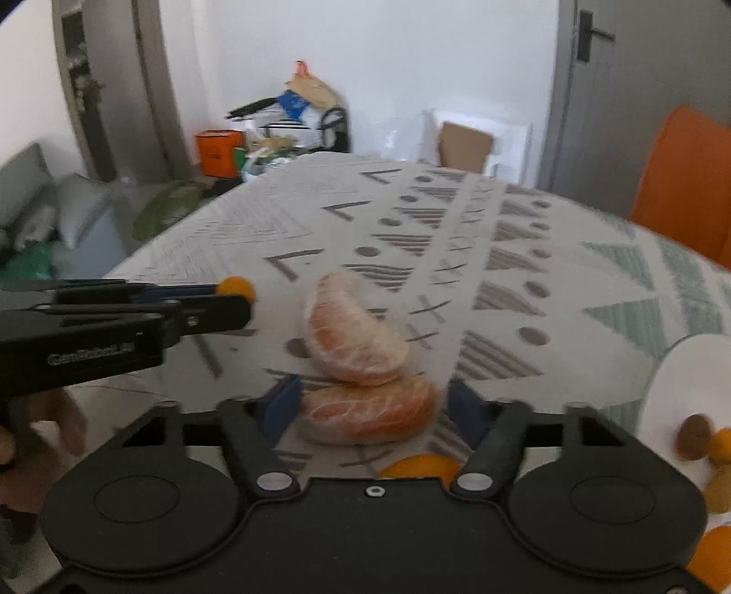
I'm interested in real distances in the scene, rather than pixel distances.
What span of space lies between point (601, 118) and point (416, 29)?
2.874 ft

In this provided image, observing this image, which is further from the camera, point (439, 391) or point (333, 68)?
point (333, 68)

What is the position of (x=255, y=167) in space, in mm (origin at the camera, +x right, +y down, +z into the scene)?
(-610, -688, 1562)

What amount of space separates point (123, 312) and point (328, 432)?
99 millimetres

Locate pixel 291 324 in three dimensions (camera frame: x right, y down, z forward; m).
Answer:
(-0.051, 0.013, 0.201)

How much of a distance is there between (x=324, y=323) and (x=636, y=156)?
4.964 ft

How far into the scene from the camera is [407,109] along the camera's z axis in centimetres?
143.3

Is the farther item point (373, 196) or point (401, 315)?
point (373, 196)

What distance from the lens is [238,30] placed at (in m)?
1.44

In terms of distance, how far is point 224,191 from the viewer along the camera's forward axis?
188.7 centimetres

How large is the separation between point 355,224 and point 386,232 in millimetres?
28

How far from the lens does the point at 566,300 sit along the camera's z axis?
0.20 m

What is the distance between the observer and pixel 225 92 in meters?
1.81

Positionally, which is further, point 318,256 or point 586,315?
point 318,256

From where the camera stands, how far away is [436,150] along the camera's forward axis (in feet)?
4.63

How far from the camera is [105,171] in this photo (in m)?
2.09

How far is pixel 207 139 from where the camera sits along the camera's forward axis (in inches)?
76.60

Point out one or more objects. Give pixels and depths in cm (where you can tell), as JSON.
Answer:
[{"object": "orange", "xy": [421, 466], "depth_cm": 11.3}, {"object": "white plate", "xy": [685, 379]}, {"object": "wrapped pomelo segment", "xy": [370, 414], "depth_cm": 14.1}]
